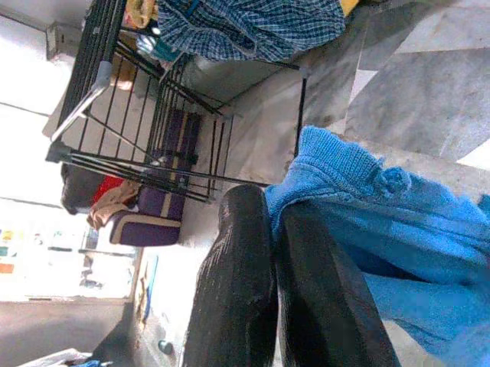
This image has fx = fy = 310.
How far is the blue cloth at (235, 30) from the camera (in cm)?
80.2
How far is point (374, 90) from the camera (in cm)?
101.7
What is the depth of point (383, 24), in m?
1.045
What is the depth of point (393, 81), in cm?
96.0
